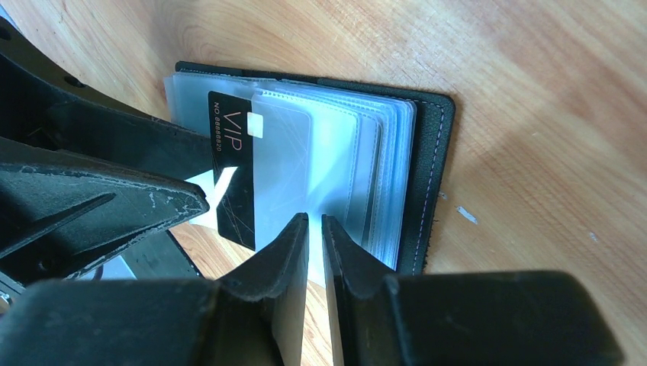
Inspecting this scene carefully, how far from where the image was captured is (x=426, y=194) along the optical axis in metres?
0.126

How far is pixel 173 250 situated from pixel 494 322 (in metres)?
0.297

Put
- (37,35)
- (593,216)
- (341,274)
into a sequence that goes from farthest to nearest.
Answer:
(37,35), (593,216), (341,274)

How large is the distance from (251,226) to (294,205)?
0.115ft

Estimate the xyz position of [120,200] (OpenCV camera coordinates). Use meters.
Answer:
(-0.080, 0.008, 0.131)

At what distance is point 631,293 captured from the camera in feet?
0.332

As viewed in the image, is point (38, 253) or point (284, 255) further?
point (38, 253)

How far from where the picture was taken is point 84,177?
123 millimetres

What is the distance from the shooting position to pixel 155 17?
7.60 inches

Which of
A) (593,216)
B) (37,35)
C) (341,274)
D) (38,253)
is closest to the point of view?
(341,274)

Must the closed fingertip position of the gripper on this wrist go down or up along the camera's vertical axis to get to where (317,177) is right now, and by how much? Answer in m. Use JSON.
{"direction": "up", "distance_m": 0.020}

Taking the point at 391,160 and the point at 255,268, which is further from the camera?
the point at 391,160

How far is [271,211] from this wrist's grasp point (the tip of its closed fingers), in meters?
0.022

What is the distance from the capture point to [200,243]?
0.256 m

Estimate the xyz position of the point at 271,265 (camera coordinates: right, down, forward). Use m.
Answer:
(-0.012, 0.022, 0.085)

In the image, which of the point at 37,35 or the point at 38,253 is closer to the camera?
the point at 38,253

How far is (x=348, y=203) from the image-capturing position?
136mm

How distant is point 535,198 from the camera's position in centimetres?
10.8

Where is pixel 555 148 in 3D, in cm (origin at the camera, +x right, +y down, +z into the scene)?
(7.2, -1.0, 10.0)

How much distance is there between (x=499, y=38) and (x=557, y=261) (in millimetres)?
76

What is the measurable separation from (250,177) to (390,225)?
7.2 cm

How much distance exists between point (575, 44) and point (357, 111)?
0.066 meters

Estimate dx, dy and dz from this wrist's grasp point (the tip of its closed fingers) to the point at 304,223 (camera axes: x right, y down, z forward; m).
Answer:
(0.000, -0.001, -0.022)

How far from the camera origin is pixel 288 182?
0.150 metres

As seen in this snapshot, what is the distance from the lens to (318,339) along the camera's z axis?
0.207 metres

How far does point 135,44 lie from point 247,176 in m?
0.134

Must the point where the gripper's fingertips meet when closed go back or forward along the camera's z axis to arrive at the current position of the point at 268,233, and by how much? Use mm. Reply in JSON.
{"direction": "forward", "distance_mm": 21}
